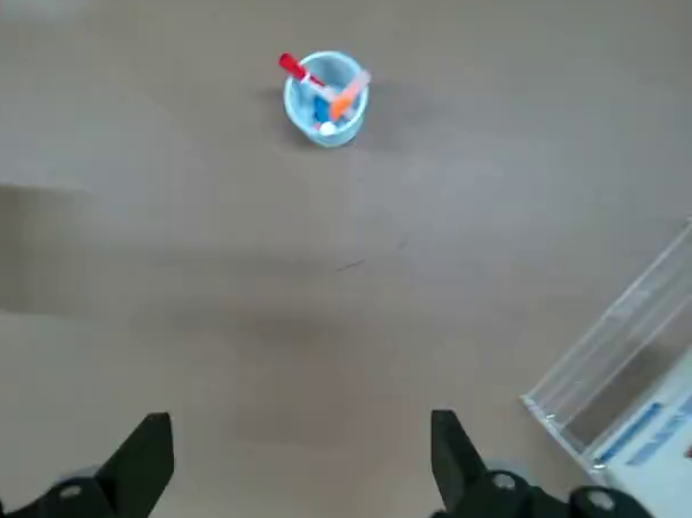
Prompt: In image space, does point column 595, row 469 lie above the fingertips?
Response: No.

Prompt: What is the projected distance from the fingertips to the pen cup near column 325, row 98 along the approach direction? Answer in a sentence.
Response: The approach depth from the fingertips to the pen cup near column 325, row 98 is about 38.0 centimetres.

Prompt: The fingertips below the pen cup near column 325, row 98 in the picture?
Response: Yes.

